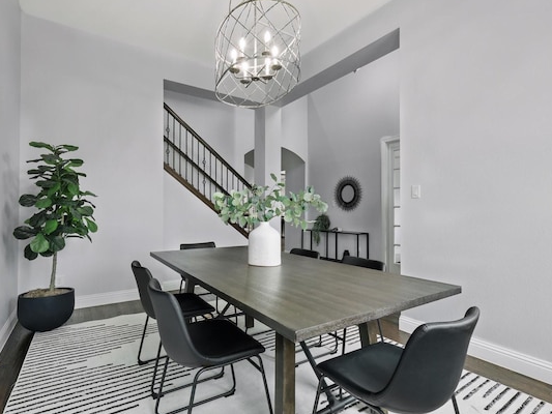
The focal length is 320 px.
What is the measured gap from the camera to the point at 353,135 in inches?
242

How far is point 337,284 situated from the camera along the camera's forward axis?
1.65m

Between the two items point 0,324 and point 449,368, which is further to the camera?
point 0,324

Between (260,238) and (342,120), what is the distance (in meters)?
4.91

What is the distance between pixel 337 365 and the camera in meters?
1.37

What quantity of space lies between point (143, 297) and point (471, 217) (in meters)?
2.53

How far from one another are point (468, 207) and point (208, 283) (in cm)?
216

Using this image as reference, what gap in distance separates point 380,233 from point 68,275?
15.2 ft

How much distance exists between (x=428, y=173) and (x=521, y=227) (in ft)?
2.70

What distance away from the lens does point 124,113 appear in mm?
3818

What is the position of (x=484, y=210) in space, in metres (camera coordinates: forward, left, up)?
(2.51, -1.59, -0.03)

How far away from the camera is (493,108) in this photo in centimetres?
247

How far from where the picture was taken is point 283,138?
6.95 metres

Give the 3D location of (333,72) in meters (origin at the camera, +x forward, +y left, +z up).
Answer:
(4.10, -0.74, 1.72)

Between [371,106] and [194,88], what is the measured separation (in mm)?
3211

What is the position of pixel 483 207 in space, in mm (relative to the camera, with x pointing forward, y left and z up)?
(2515, -1592, -4)

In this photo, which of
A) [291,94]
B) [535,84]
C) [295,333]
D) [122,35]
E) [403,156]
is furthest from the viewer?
[291,94]

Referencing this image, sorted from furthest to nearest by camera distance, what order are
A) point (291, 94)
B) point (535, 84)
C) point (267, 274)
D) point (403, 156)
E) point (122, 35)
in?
point (291, 94) > point (122, 35) > point (403, 156) > point (535, 84) > point (267, 274)

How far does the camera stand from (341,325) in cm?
112

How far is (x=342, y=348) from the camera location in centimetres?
247

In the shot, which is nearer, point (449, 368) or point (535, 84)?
point (449, 368)

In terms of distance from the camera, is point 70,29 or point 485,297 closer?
point 485,297

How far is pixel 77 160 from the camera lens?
111 inches
